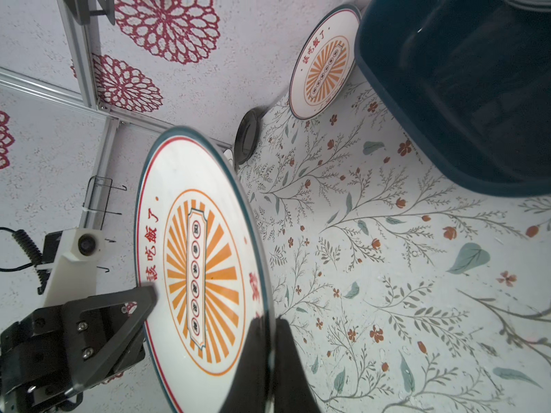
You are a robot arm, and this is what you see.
Judge whether the point at 106,29 lies more than 40 inches away from the camera. Answer yes or no. -> No
Estimate depth: the point at 293,18. Answer in inches. -> Around 16.7 inches
Please compute the straight-line distance between the point at 293,18 and the point at 392,396. Answer in inches. -> Around 21.6 inches
The point at 293,243: more than 26 inches from the lens or not? Answer yes or no. -> No
camera to the point at 68,94 longer than camera to the point at 392,396? Answer yes or no. -> Yes
What is the distance between the camera and the point at 111,34? Answer in inches. -> Around 18.2 inches
